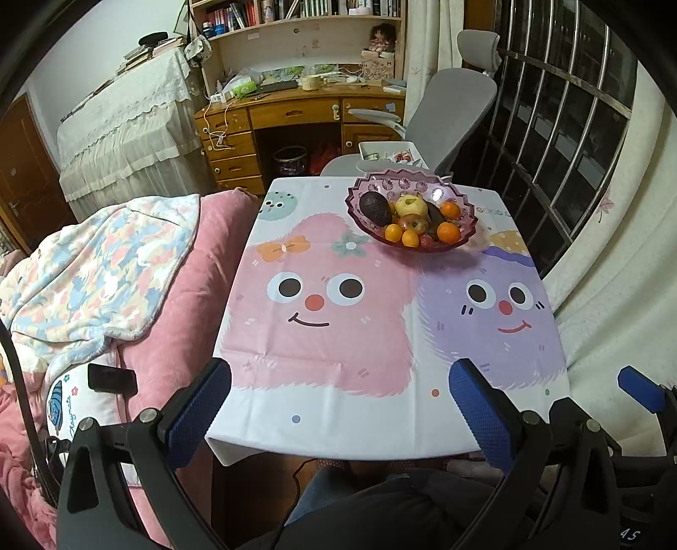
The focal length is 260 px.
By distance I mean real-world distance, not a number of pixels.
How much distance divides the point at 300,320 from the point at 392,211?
0.975ft

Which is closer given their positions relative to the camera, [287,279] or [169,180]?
[287,279]

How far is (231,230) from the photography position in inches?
31.25

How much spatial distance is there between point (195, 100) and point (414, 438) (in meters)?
1.852

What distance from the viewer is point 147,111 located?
3.207 ft

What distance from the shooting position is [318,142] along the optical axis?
1589 millimetres

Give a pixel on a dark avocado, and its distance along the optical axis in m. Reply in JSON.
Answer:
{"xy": [375, 207], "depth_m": 0.483}

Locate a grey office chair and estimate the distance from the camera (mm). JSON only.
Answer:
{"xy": [453, 106], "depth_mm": 653}

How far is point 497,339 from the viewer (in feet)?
1.296

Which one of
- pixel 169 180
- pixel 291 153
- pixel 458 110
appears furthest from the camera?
pixel 291 153

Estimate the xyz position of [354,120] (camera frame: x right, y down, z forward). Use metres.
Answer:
(0.090, -0.870, 1.163)

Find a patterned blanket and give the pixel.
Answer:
(106, 275)

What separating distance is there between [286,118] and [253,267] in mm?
1072

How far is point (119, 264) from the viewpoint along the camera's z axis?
699 millimetres

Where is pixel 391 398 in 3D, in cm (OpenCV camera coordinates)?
(8.0, 16.5, 35.8)

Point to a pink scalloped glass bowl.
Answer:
[423,180]

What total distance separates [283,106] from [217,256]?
920mm

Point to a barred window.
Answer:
(563,127)

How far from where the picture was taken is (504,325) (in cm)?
40.9

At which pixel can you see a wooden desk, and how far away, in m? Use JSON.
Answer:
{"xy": [296, 114], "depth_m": 1.135}

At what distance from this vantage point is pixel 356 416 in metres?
0.346

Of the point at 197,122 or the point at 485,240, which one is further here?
the point at 197,122

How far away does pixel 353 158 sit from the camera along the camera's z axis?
109.5cm
